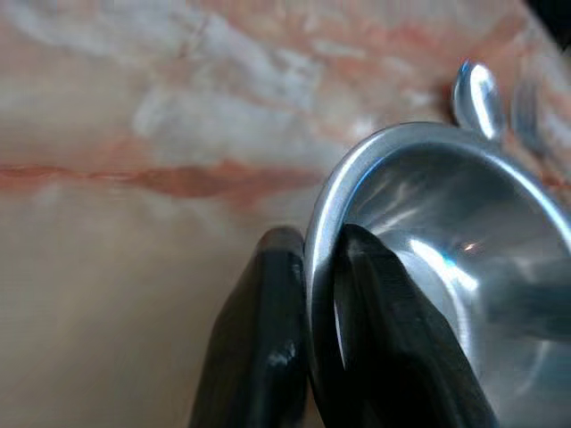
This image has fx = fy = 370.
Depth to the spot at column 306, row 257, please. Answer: Around 81 mm.
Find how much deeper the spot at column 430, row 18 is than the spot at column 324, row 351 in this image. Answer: Depth difference is 224 mm.
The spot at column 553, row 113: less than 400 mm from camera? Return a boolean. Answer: true
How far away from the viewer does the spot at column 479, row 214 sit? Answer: 139 mm.
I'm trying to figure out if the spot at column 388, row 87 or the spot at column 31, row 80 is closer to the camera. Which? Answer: The nearer one is the spot at column 31, row 80.
